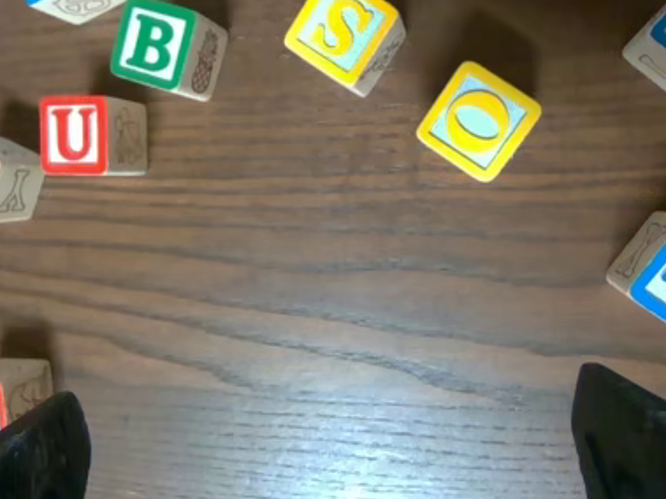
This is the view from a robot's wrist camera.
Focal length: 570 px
Pushing the green block at 160,25 leftward: does that bring it nearer the image centre? no
Pulling a string tight with the yellow cube at 484,115 as the anchor and the green block at 160,25 as the far end, which way does it stretch in the image, left or right? left
If you cropped rows off the top of the photo one at a time, which of the red-lettered wooden cube at 94,125 or the yellow-topped cube at 347,34 would disappear first? the yellow-topped cube
Should a gripper that must stay clear of the yellow-topped cube at 347,34 avoid moving right from the yellow cube at 484,115, as seen by the camera? no
If objects were handed over in order from the top of the image to the bottom, which of the yellow cube at 484,115 or the yellow-topped cube at 347,34 would be handed over first? the yellow-topped cube
If the arm jogs its gripper a bit to the right in the camera image, does that move it away from or toward the red-lettered wooden cube at 94,125? away from
